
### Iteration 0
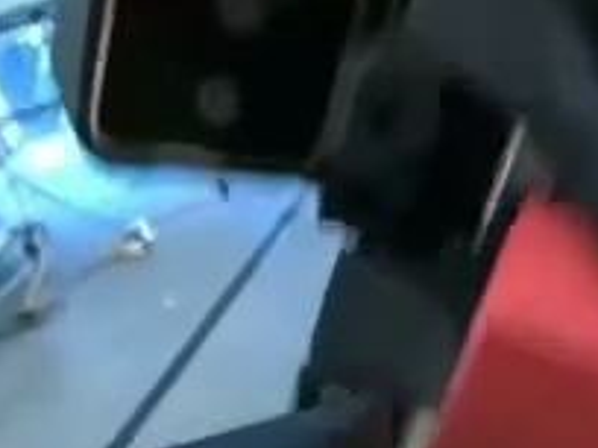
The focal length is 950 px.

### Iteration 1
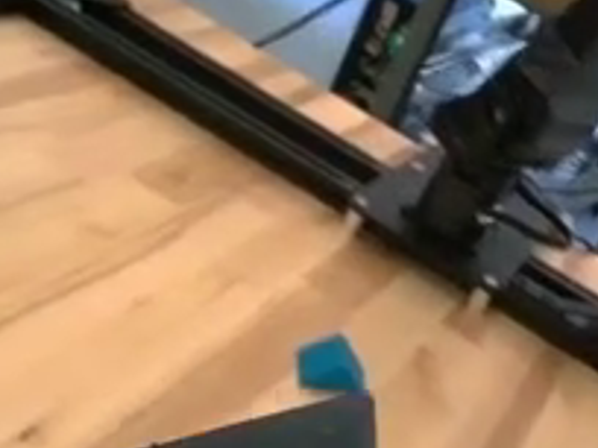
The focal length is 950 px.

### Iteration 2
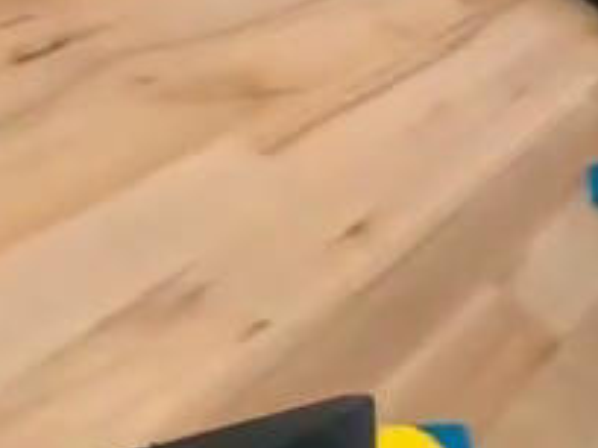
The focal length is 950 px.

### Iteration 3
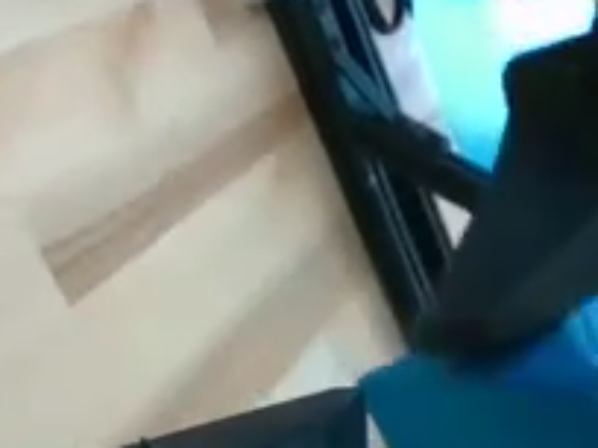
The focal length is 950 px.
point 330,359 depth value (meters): 0.500
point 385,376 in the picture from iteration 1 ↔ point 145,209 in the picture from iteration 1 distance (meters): 0.184
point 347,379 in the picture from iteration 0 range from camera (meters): 0.173
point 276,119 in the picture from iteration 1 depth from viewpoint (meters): 0.768
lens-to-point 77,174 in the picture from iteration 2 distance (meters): 0.406
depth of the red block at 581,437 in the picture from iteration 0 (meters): 0.092
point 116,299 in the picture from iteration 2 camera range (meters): 0.369
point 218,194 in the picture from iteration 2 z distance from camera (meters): 0.421
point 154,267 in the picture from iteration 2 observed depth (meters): 0.383
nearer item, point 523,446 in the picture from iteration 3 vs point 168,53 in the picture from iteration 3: point 523,446 in the picture from iteration 3
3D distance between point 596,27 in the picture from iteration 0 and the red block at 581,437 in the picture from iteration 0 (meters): 0.060
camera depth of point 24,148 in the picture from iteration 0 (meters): 4.962
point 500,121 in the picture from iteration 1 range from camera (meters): 0.633
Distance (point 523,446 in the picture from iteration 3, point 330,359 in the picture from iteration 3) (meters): 0.391
